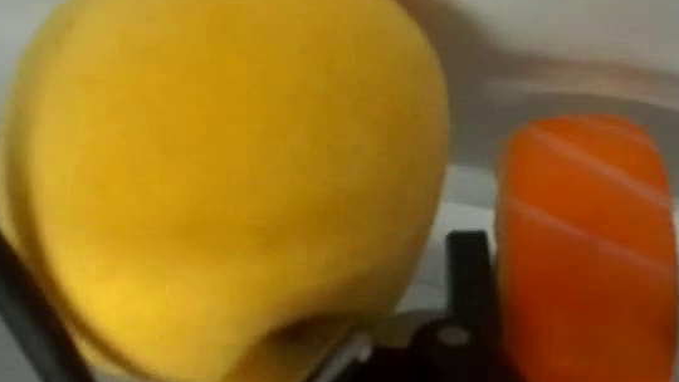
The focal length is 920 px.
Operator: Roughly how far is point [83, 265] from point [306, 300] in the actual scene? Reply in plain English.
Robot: Around 2.9 cm, point to point.
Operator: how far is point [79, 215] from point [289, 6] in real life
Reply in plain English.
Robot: approx 3.9 cm
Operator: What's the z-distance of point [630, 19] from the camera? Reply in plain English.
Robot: 12.8 cm.
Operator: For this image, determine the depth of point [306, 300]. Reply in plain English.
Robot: That's 12.3 cm.
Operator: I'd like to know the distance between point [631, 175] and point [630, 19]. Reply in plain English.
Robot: Estimated: 3.1 cm.
